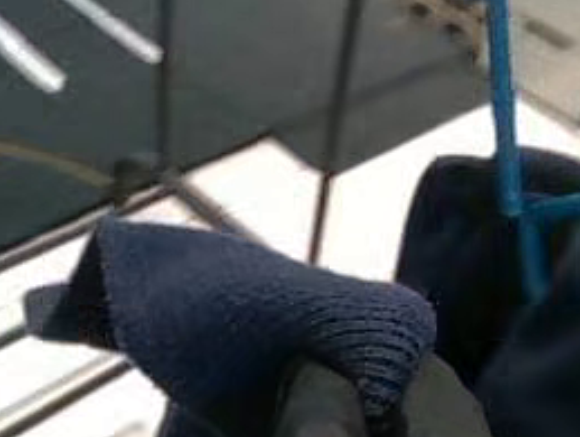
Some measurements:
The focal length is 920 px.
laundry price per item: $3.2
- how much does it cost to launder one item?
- it costs $3.2 per item.
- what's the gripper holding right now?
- it's holding a piece of dark navy fabric.
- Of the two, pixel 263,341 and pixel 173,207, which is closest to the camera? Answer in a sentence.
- The nearer one is pixel 263,341.
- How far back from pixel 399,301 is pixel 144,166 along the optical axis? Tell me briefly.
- Close to 110.8 centimeters.
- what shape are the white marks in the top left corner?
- long, narrow stripes
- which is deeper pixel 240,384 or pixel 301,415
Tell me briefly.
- Looks like pixel 240,384.
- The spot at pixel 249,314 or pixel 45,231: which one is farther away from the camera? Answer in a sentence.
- The more distant is pixel 45,231.
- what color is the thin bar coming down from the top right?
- the thin bar is blue.
